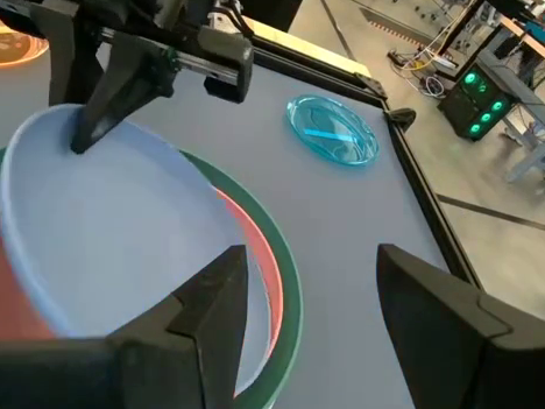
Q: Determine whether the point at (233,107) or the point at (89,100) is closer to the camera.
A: point at (89,100)
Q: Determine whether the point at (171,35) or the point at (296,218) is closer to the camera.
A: point at (171,35)
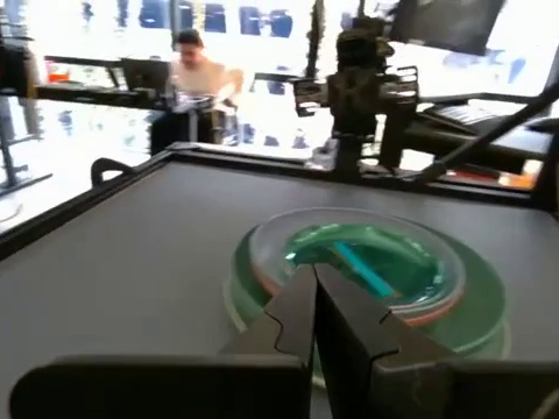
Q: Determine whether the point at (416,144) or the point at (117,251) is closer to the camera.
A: point at (117,251)
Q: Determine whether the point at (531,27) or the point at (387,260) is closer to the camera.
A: point at (387,260)
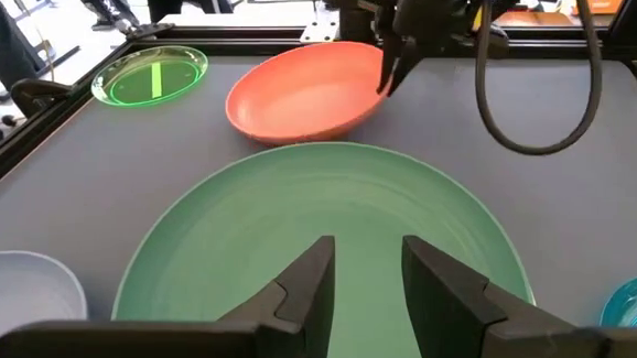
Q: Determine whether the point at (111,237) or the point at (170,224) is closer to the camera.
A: point at (170,224)
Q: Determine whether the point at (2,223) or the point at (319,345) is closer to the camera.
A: point at (319,345)
